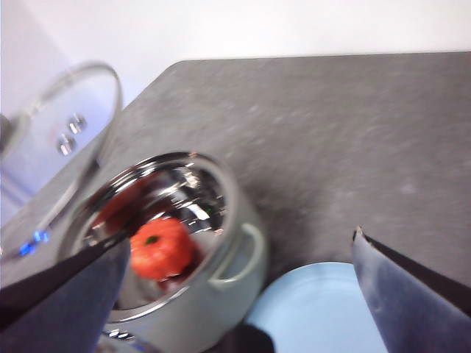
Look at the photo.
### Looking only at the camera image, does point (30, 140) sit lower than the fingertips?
no

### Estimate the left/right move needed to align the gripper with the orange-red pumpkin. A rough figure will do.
96 mm to the left

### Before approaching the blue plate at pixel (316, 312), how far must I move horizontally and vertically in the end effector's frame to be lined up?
88 mm to the right and 217 mm down

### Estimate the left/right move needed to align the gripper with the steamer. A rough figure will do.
9 mm to the left

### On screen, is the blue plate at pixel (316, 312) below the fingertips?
yes

